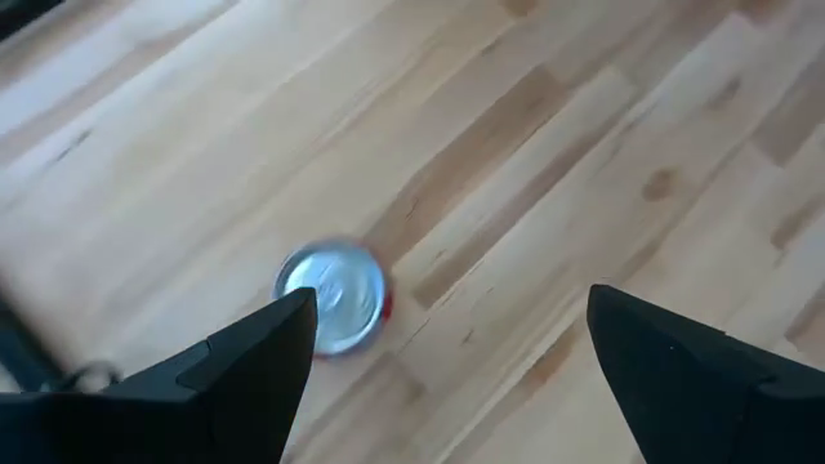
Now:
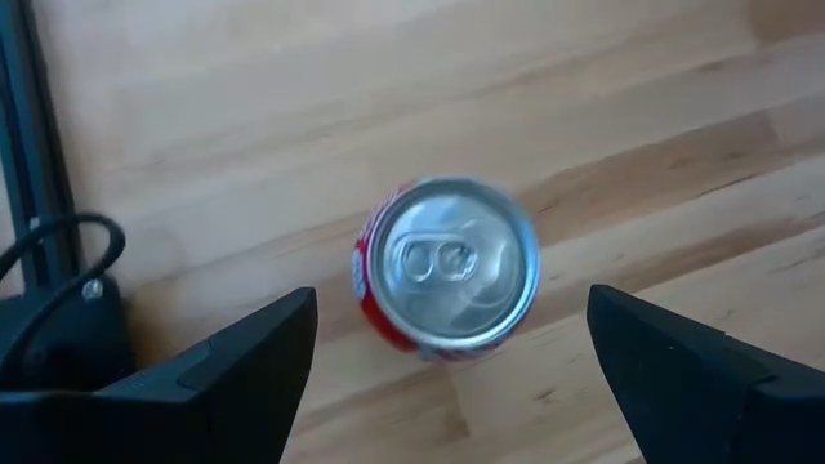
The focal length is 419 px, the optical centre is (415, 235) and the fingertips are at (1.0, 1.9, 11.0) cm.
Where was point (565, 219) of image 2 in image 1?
[430, 210]
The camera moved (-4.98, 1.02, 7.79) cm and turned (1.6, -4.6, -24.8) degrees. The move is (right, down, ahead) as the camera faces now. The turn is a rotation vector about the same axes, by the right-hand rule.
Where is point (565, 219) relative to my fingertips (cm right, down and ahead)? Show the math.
In image 1: (430, 210)
Lens distortion: small
With the camera's turn undone = (430, 210) rotated by (-1.6, 4.6, 24.8) degrees = (469, 237)
Shift in x = 469 − 565 = -96 px
Pixels from centre = 469 − 415 = 54 px
Depth = (focal length × move right − pixels from centre × move ahead) ÷ shift = (419 × (-4.98) − 54 × 7.79) ÷ (-96) = (-2086.62 − 420.66) ÷ (-96) = -2507.28 ÷ (-96) = 26.1 cm
Right of the camera = (x − centre x) × depth ÷ focal length = (565 − 415) × 26.1 ÷ 419 = 9.3 cm
Down from the camera = (y − centre y) × depth ÷ focal length = (219 − 235) × 26.1 ÷ 419 = -1.0 cm
Offset = (right, down, depth) − fingertips = (9.3, -1.0, 26.1) − (1.0, 1.9, 11.0) = (8.3, -2.9, 15.1) cm
Is that point where the fingertips would close? no
